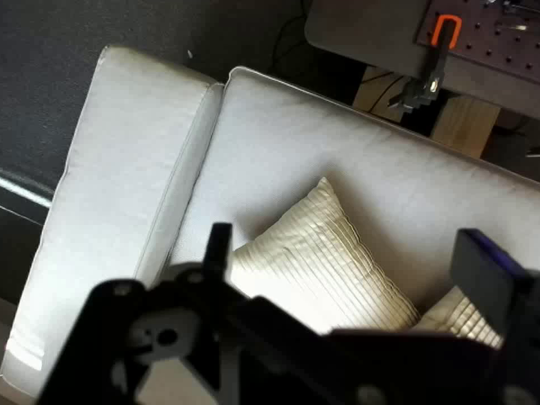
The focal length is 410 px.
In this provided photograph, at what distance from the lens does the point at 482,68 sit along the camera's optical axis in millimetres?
582

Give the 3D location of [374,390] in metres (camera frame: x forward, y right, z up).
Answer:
(0.071, 0.018, -0.032)

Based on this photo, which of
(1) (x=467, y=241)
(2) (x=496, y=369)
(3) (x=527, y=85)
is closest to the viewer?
(2) (x=496, y=369)

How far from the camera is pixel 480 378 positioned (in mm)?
82

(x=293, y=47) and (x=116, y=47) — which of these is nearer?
(x=116, y=47)

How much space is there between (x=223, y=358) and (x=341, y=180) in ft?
2.71

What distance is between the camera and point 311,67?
4.549 feet

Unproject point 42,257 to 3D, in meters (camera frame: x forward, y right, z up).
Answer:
(0.945, -0.529, -0.129)

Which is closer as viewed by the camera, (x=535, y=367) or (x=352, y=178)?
(x=535, y=367)

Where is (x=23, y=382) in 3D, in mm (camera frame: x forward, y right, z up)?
(1009, -614, -448)

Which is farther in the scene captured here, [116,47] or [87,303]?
[116,47]

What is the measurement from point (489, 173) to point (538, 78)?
334 millimetres

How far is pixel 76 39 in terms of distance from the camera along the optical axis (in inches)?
58.19

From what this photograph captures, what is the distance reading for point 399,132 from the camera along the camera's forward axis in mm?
893

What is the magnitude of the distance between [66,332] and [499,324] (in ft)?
3.38

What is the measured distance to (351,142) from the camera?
89.1 cm

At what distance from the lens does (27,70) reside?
151.8 centimetres

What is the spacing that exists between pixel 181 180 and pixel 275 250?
0.844ft

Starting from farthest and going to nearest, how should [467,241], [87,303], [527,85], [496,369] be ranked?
1. [527,85]
2. [467,241]
3. [87,303]
4. [496,369]

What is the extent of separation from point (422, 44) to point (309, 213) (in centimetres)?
37.1

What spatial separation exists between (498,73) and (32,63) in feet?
5.10

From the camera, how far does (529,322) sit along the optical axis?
0.307 feet

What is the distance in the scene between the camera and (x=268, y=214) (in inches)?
36.77
